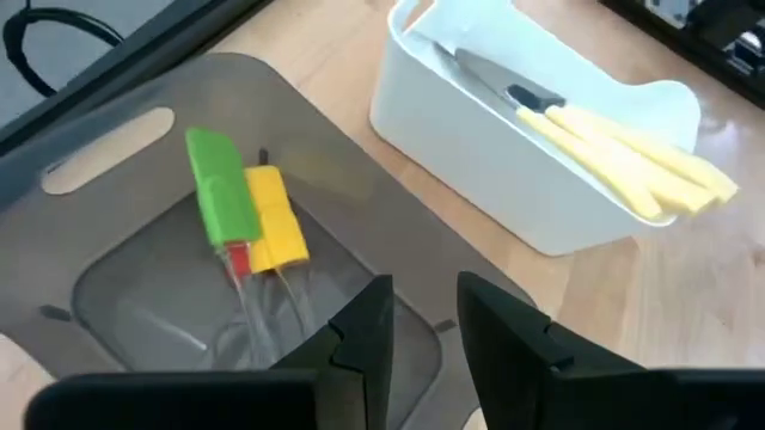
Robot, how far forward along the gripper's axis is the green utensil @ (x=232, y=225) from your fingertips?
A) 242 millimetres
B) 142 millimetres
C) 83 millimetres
C
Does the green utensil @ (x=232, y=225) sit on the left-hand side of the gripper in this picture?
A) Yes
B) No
A
